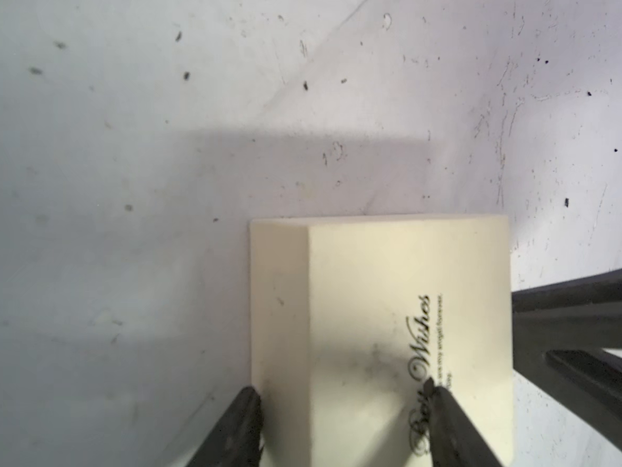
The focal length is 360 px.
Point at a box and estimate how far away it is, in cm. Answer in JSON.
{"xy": [399, 298], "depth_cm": 9.0}
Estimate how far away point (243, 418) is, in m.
0.079
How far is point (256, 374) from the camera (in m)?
0.100
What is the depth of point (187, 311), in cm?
9.5
